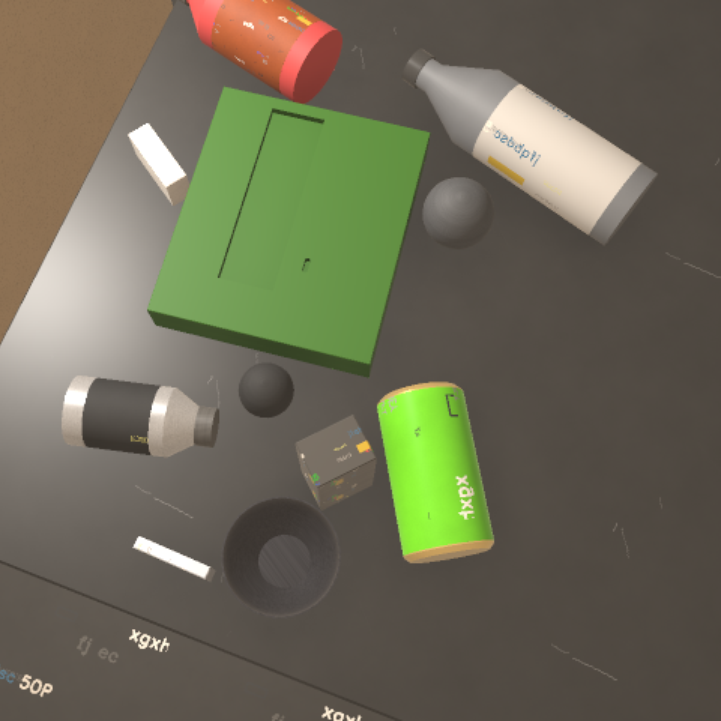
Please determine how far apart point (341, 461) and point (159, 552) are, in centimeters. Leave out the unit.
16.0

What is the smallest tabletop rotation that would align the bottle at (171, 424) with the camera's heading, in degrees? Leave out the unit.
86

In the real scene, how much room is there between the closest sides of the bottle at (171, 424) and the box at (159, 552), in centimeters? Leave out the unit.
6.0

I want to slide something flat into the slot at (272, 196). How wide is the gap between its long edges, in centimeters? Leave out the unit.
4.5

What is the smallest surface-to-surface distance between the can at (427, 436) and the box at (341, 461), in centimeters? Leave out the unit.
1.2

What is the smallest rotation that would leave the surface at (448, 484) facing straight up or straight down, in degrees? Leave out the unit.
8

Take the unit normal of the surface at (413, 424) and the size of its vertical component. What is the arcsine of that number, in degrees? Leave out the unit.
69

